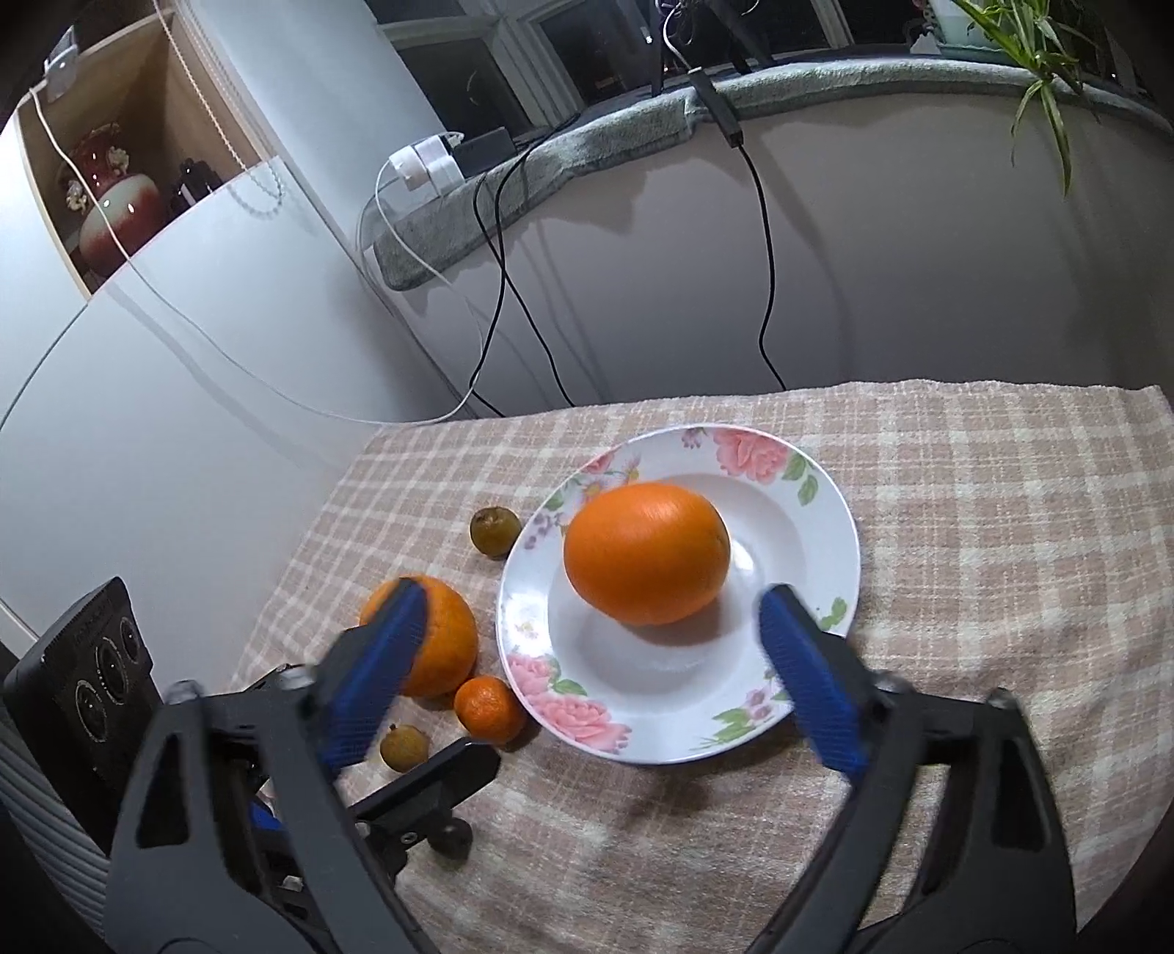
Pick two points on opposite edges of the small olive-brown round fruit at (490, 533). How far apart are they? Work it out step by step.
True span ≈ 3.5 cm
Edges: (480, 553), (506, 507)
Span in pixels = sqrt((506 - 480)^2 + (553 - 507)^2) = 53 px
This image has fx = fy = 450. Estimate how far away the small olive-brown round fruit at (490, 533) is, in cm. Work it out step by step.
Depth = focal length * true span / span in pixels = 450 * 3.5 / 53 = 29.7 cm
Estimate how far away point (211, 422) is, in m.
0.362
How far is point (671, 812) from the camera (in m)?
0.146
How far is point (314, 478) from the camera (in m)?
0.479
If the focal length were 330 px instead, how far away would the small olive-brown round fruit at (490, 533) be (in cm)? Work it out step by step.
Depth = focal length * true span / span in pixels = 330 * 3.5 / 53 = 21.8 cm
